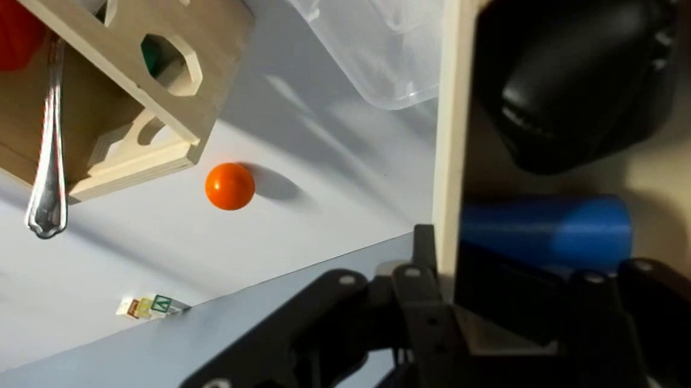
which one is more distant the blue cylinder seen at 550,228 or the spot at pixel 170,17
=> the spot at pixel 170,17
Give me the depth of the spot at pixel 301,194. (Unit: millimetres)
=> approx. 507mm
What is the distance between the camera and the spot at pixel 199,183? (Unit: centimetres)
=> approx. 51.8cm
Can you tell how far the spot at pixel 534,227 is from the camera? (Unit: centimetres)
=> approx. 15.6cm
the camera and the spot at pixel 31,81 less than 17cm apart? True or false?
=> false
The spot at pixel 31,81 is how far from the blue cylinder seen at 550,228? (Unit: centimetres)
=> approx. 33.6cm
